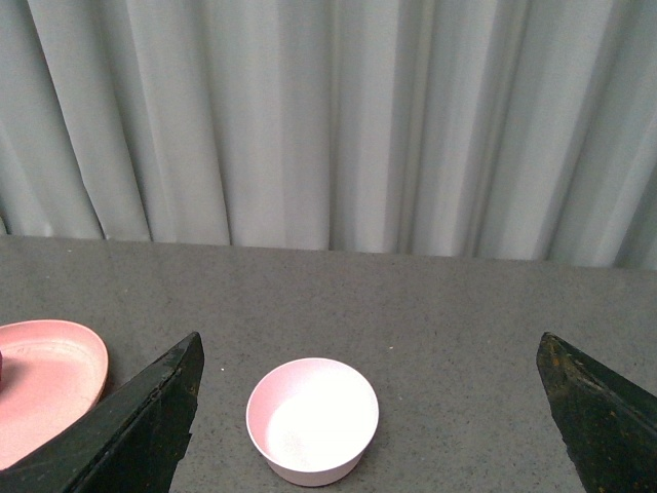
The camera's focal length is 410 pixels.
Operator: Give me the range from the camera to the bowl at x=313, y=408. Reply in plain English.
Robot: About 43.1 cm.
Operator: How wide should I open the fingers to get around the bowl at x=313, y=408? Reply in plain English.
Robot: 12.0 cm, roughly.
